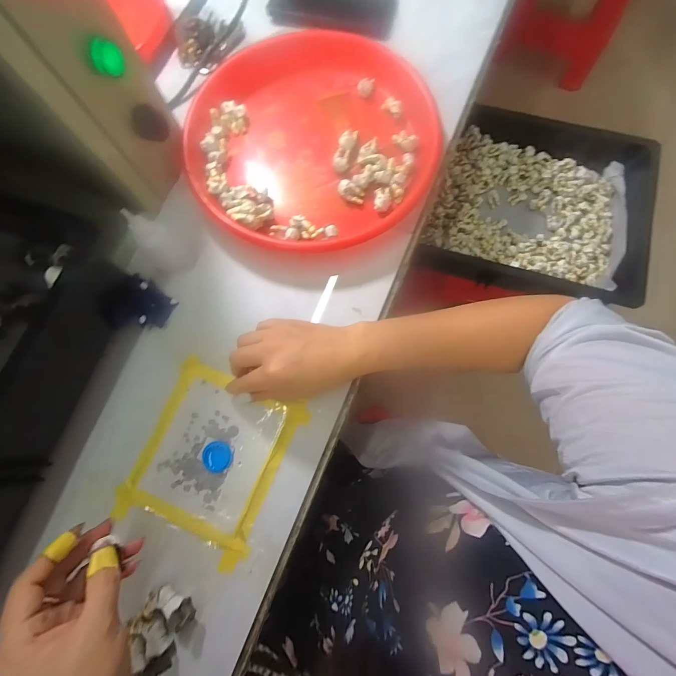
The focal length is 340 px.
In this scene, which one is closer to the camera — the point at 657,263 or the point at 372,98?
the point at 372,98

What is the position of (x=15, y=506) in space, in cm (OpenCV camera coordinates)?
(-29.5, 15.4, 30.9)

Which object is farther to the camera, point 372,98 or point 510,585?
point 372,98

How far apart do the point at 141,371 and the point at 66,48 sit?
0.928 ft

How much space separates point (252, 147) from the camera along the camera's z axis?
0.429 metres

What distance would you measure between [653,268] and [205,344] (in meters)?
1.918

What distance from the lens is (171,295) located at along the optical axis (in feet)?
1.246

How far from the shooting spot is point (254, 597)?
12.45 inches

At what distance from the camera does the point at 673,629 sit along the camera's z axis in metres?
0.132

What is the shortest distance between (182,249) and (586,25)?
1.863 meters

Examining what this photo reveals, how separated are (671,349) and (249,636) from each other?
41.6cm

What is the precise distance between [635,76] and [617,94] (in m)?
0.073

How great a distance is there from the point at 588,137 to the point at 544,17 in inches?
47.86

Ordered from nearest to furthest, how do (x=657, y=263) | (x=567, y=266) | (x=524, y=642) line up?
(x=524, y=642)
(x=567, y=266)
(x=657, y=263)

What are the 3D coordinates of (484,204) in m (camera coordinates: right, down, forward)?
(0.289, -0.263, 0.664)

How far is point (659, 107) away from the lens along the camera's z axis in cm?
136.4

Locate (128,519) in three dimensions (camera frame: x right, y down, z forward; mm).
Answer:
(-206, 179, 333)

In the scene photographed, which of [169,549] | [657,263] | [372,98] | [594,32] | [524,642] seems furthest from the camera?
[657,263]

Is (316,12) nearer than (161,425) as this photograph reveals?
No

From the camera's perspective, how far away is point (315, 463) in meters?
0.341

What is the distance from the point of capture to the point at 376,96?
0.427 m

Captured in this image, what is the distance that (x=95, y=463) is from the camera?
0.362 m

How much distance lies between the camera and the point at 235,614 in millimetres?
314
